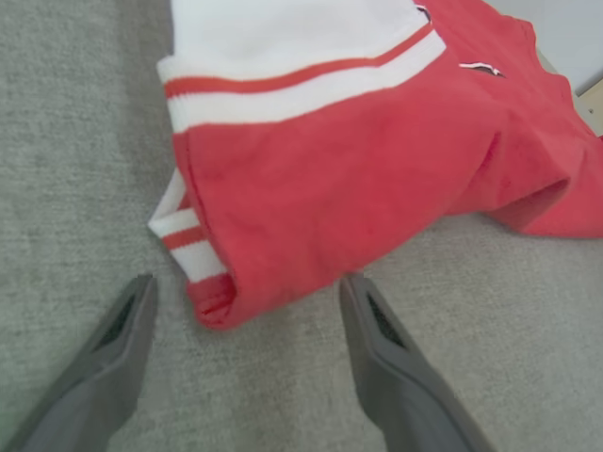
Out of the spot at pixel (11, 204) and the spot at pixel (476, 310), which is closer in?
1) the spot at pixel (11, 204)
2) the spot at pixel (476, 310)
1

In this picture, how far from the camera is the spot at pixel (94, 96)?
1) 0.109 meters
2) 0.064 meters
3) 0.321 meters
4) 0.187 meters
1

Roughly how far is the spot at pixel (418, 201) from the spot at pixel (69, 242) in the actual scene?
1) 0.047 meters
2) 0.177 meters
3) 0.091 meters
4) 0.343 meters
3

